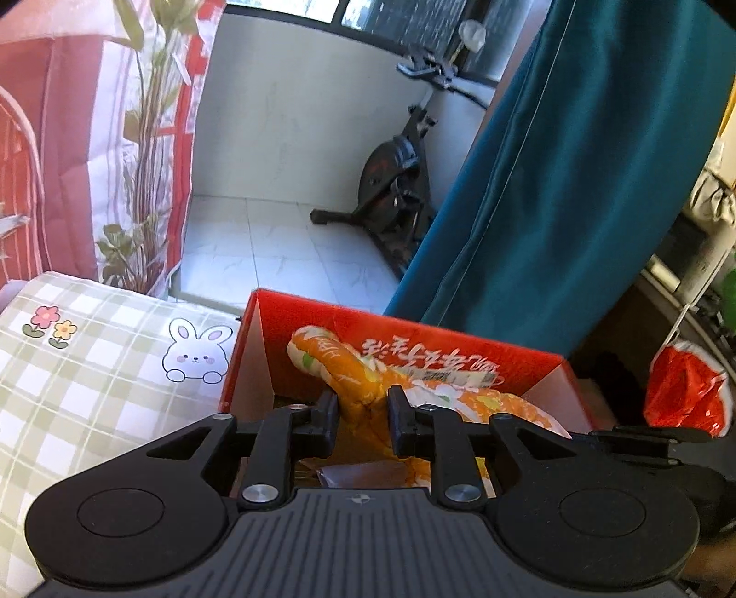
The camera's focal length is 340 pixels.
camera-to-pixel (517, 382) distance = 0.3 m.
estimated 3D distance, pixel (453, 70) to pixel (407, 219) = 0.8 m.
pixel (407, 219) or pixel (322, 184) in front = Pixel (407, 219).
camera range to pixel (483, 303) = 0.4 m.
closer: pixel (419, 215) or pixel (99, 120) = Pixel (99, 120).
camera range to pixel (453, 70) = 1.3 m.
